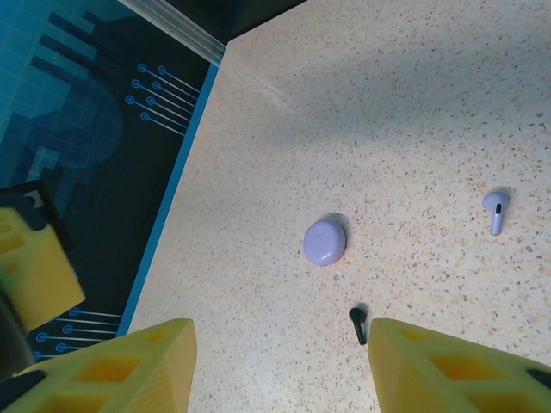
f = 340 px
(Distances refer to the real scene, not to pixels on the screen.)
### Estimate the distance that separates the point at (166, 247) and the point at (380, 278). Say it as you would aloud.
forty-six centimetres

### distance camera the point at (380, 278)
Say it as you would aloud.
thirty-one centimetres

### What distance separates the point at (166, 247) from the camera? Say it as you would aloud.
sixty-five centimetres

### i need the depth for the point at (504, 280)
Say it as you would aloud.
twenty-four centimetres

### In terms of distance from the camera, does the point at (507, 305) exceed the point at (437, 181)? Write 1 for yes and 0 for no.
0

### The point at (319, 114) is less than 30 centimetres from camera, true? Write 1 for yes and 0 for no.
0

